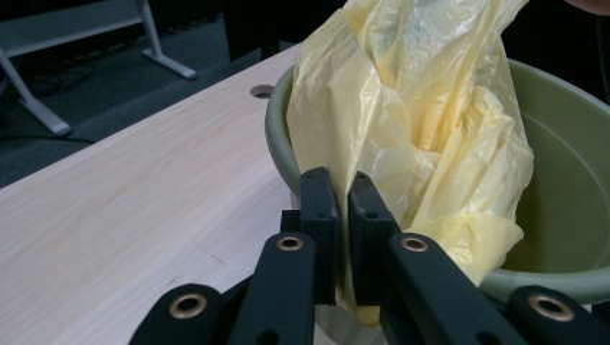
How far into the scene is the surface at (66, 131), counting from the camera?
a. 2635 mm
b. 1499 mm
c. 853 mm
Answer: b
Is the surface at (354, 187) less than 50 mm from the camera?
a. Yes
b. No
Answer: b
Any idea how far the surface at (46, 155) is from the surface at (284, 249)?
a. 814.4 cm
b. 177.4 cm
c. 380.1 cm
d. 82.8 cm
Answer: b
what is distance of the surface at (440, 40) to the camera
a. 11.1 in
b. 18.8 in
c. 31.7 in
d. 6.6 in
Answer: d
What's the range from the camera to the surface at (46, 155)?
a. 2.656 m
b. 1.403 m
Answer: b
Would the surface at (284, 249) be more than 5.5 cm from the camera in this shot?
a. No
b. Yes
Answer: b
